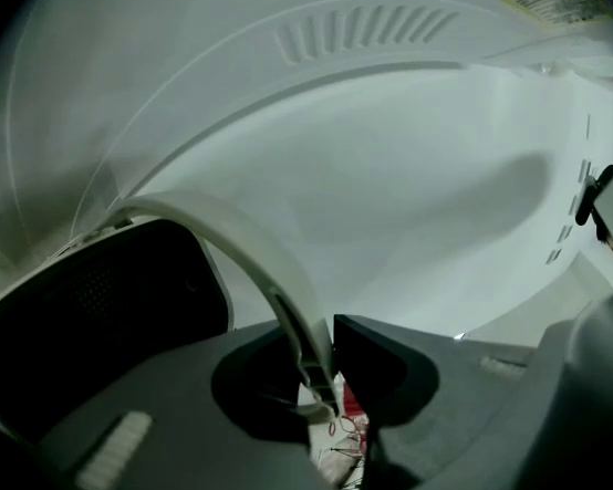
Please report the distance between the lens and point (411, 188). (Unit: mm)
The depth is 205 millimeters.
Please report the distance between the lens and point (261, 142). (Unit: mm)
The depth is 178 millimeters.
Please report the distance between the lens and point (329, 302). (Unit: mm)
The depth is 353 millimeters.
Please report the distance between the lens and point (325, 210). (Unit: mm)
The depth is 231 millimeters.
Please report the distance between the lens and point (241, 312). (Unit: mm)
The depth is 389 millimeters.
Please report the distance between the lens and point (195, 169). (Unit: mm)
The depth is 198 millimeters.
